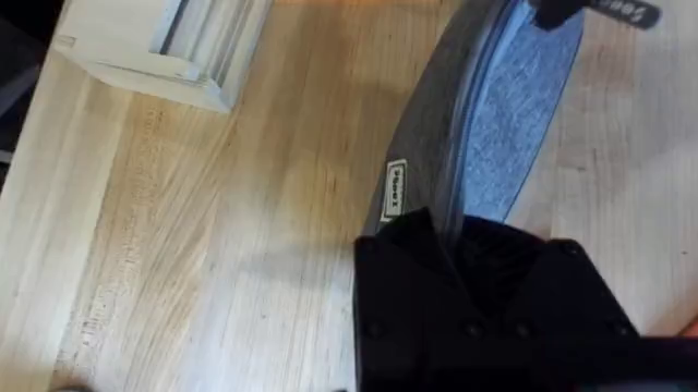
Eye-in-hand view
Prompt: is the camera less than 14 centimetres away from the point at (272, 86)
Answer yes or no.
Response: No

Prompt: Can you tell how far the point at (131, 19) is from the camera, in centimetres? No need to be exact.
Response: ~26 centimetres

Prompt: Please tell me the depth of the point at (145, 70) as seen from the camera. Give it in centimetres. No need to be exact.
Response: ~26 centimetres

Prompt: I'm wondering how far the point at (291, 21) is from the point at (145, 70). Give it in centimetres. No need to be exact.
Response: ~12 centimetres

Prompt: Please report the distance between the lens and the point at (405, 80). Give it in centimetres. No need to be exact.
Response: ~29 centimetres

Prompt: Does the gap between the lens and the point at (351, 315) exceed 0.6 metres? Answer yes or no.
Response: No

